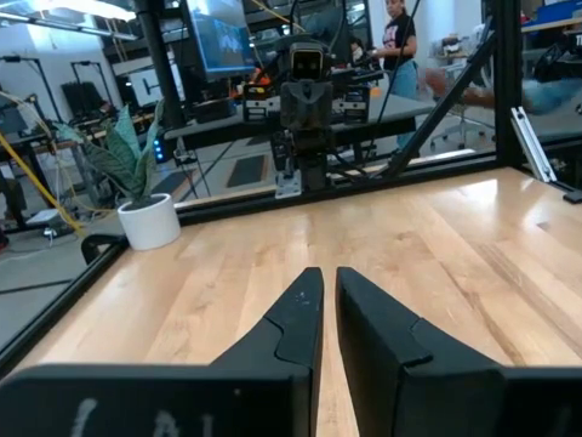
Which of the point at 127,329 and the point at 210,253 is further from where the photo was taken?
the point at 210,253

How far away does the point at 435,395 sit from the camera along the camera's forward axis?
0.049 metres

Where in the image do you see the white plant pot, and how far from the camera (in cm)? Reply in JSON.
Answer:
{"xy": [150, 221], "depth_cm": 69.4}

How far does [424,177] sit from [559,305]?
16.97 inches

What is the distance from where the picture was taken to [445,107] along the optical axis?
2.326ft

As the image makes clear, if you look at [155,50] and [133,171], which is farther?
[155,50]

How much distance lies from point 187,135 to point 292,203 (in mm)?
567

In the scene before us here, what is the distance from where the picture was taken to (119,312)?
1.669 ft

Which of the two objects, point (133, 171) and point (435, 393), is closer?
point (435, 393)

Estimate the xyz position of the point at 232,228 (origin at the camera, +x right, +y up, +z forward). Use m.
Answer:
(-0.109, -0.019, 0.727)

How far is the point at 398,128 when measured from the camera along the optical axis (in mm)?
1164

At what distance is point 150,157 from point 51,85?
180.88 inches

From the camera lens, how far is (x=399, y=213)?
0.636m

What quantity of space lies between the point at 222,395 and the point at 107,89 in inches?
204.32

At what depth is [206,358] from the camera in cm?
38.7

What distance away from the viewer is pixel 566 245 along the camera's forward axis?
0.445 metres

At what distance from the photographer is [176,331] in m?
0.442

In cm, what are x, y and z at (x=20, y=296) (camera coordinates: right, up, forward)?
(-200.7, -58.0, 288.5)
